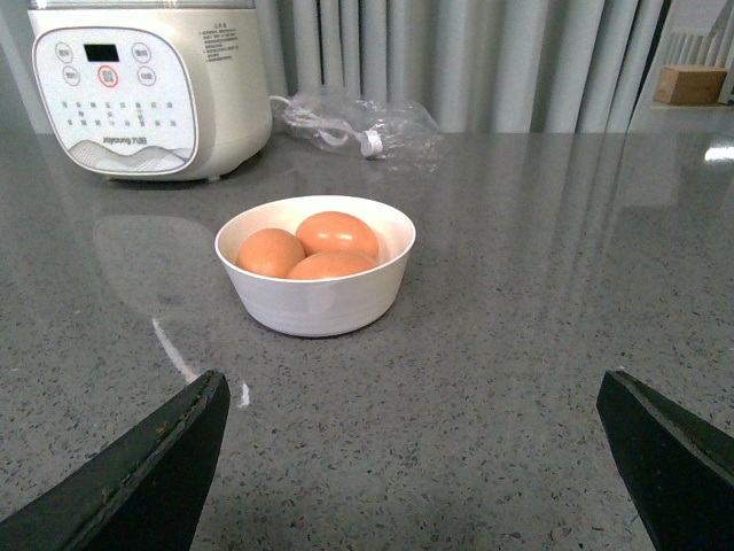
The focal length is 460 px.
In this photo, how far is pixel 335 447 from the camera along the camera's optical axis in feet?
0.64

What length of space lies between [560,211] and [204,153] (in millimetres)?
346

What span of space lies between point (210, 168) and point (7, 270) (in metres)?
0.20

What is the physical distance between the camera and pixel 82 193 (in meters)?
0.47

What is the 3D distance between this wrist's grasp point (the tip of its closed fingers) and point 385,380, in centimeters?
13.3

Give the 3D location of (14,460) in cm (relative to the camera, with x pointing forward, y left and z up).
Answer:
(19.1, 14.9, -7.6)

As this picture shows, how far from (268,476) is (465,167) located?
44.3cm

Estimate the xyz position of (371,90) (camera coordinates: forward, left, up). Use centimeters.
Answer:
(67.1, -0.4, 28.2)

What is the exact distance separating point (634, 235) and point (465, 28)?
0.41m

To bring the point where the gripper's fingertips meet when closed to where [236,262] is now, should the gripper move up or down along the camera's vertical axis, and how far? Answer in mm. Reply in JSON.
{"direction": "up", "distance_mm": 34}

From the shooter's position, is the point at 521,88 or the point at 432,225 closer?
the point at 432,225

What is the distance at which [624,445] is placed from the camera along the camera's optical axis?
0.09 m

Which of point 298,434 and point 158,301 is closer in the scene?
point 298,434

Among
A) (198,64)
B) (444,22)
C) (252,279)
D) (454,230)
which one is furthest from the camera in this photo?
(444,22)

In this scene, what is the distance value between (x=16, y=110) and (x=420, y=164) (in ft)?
2.11

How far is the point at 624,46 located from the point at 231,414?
0.71 m

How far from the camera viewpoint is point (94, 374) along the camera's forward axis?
23.5 cm

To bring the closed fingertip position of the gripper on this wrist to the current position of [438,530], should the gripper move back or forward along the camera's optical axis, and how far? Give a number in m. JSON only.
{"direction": "forward", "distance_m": 0.064}

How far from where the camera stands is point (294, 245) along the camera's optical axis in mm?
276

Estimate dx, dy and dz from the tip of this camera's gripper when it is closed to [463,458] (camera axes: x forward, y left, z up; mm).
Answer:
(90, -32, -52)

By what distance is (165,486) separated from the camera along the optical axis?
7.4 centimetres

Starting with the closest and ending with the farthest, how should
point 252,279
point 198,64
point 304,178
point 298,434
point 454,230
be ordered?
point 298,434
point 252,279
point 454,230
point 198,64
point 304,178

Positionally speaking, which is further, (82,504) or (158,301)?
(158,301)

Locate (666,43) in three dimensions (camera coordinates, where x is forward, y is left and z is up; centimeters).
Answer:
(64.0, -42.3, 33.7)

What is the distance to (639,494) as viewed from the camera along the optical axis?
0.09 m

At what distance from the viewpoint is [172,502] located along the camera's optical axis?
0.08m

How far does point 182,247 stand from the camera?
1.182ft
